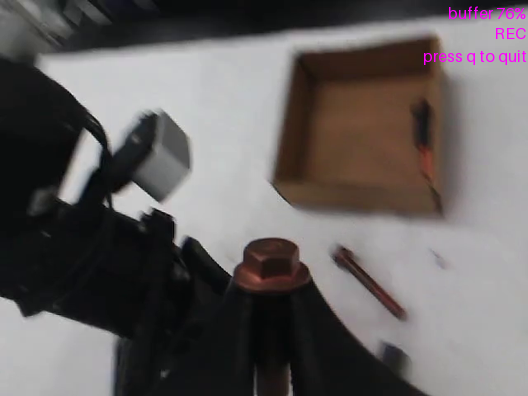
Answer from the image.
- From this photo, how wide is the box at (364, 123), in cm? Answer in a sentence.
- The box at (364, 123) is roughly 15.5cm across.
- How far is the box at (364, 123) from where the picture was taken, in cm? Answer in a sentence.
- The image puts the box at (364, 123) at a depth of 44.4cm.
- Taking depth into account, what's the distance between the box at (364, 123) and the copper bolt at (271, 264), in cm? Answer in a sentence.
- The vector from the box at (364, 123) to the copper bolt at (271, 264) has a length of 36.9cm.
